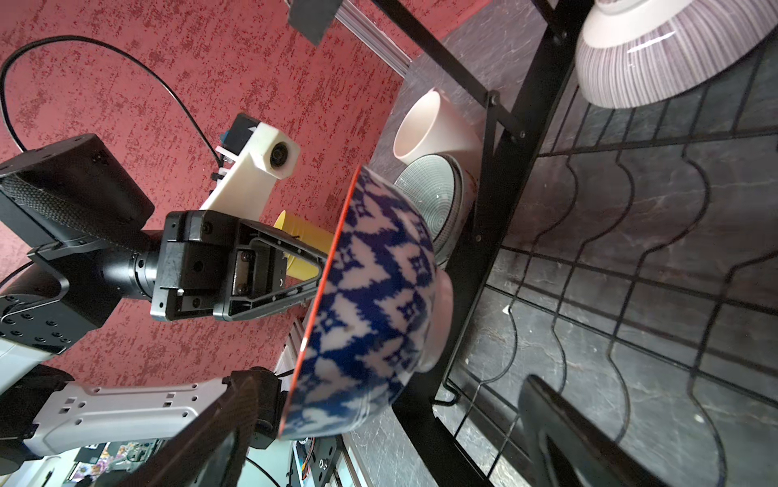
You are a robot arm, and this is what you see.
compared to the striped bowl located at <657, 55>, the cream mug located at <434, 126> is more to the left in this shot.
Pushing the striped bowl located at <657, 55> to the cream mug located at <434, 126> moves it, in depth from the camera, farther
